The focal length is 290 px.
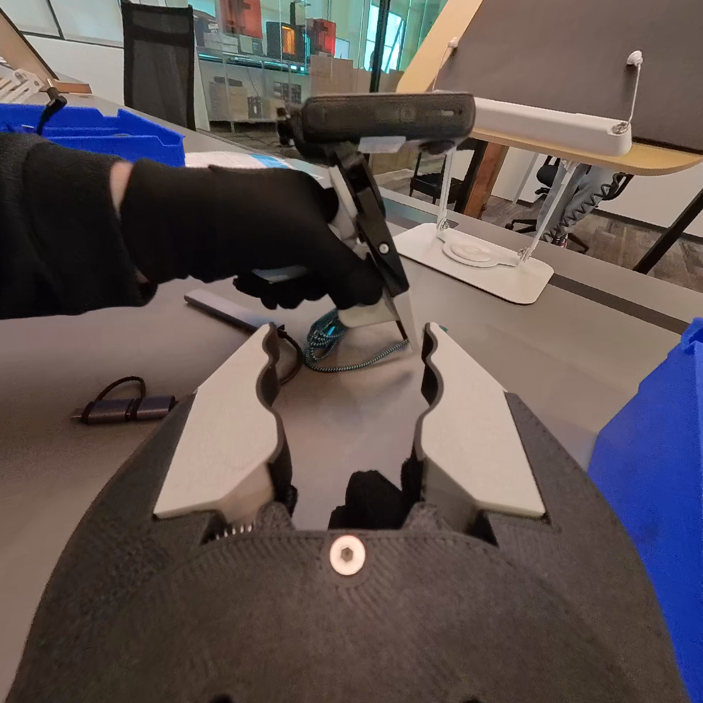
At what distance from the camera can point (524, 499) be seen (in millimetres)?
62

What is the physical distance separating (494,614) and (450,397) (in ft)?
0.17

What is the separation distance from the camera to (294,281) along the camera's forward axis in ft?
0.70

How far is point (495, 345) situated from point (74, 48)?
18.316 feet

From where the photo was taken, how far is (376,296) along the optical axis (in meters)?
0.22

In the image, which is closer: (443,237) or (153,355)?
(153,355)

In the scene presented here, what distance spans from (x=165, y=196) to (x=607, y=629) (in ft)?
0.72

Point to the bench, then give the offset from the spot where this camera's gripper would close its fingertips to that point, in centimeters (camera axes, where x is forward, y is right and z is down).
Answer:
(494, 342), offset (15.4, 14.9, 0.6)

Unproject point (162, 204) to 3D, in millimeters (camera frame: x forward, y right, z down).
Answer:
(160, -102, -79)

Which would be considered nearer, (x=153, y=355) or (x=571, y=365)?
(x=153, y=355)

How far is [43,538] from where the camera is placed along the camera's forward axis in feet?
0.48

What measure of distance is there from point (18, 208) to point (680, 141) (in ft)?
1.56

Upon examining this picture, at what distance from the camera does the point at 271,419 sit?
0.08 metres

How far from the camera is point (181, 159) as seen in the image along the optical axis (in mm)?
389

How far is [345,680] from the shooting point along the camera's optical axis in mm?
38

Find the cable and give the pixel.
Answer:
(356, 366)

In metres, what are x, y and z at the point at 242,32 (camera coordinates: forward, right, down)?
(4.044, -1.494, -4.371)

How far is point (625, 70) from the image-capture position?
0.28m

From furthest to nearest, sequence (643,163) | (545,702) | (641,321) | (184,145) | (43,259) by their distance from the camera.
1. (184,145)
2. (641,321)
3. (643,163)
4. (43,259)
5. (545,702)
